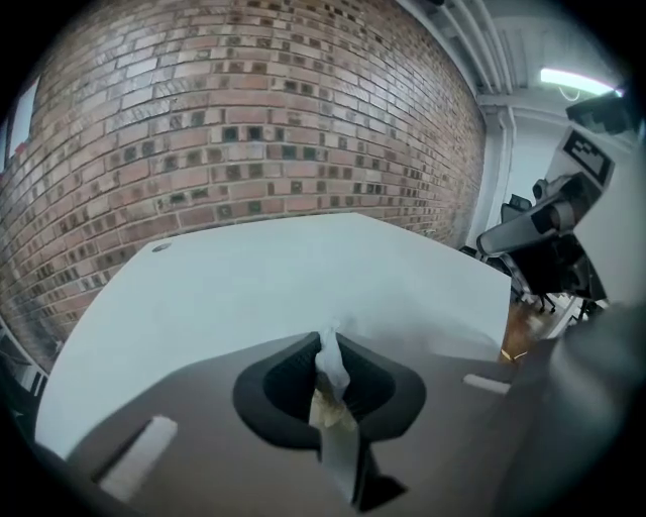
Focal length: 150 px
**Range to pixel column 352, row 247?**
33.1 centimeters

**what depth is the table seen at column 263, row 292 at**
19.6 centimeters

**Which one is farther, camera-wise: pixel column 270, row 198 or pixel column 357, row 175?**
pixel column 357, row 175

**Need to know the nearer one: pixel column 363, row 152 or pixel column 200, row 288.**
pixel column 200, row 288

**At what distance from the camera does pixel column 406, row 132 appear?**
63.2 centimeters

**For the log: distance between the table seen at column 263, row 292 and pixel column 357, row 175?**
62.5 centimeters

**What's the distance to pixel column 426, row 130 from the camera position?**
69.4 centimeters

